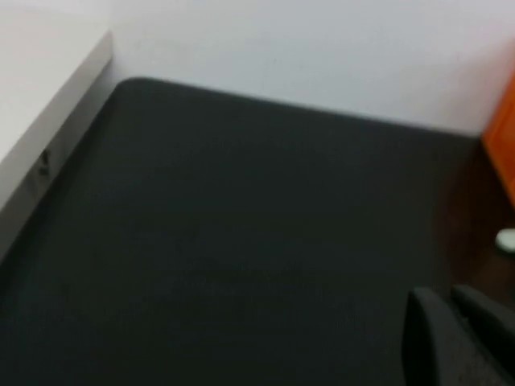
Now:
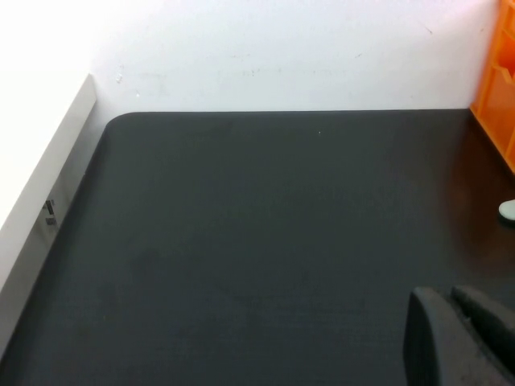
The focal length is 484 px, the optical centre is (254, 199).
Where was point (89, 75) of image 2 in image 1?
[109, 32]
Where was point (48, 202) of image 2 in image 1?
[45, 152]
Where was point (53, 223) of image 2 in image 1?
[47, 174]
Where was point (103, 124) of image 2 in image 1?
[114, 82]
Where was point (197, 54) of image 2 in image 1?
[223, 31]
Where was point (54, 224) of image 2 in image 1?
[47, 175]
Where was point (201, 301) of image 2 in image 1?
[190, 276]
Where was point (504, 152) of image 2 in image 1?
[509, 183]
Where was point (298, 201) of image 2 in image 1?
[300, 195]
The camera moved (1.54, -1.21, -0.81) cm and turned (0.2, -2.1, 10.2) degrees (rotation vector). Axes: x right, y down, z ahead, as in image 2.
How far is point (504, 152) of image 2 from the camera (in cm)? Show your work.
Same point in image 1: (509, 183)
Lens distortion: small
With the camera's turn undone = (509, 183) rotated by (-0.2, 2.1, -10.2) degrees = (525, 137)
Parallax in x = 525 - 504 = 21 px
Pixels from centre = 525 - 254 = 271 px
Depth = (focal length · move right - pixels from centre · move ahead) / parallax = (484 · 1.54 - 271 · (-0.81)) / 21 = (745.36 - (-219.51)) / 21 = 964.87 / 21 = 45.9 cm
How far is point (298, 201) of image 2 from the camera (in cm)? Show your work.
Same point in image 1: (300, 195)
Lens distortion: small
With the camera's turn undone = (300, 195) rotated by (-0.2, 2.1, -10.2) degrees = (317, 187)
Parallax in x = 317 - 298 = 19 px
Pixels from centre = 317 - 254 = 63 px
Depth = (focal length · move right - pixels from centre · move ahead) / parallax = (484 · 1.54 - 63 · (-0.81)) / 19 = (745.36 - (-51.03)) / 19 = 796.39 / 19 = 41.9 cm
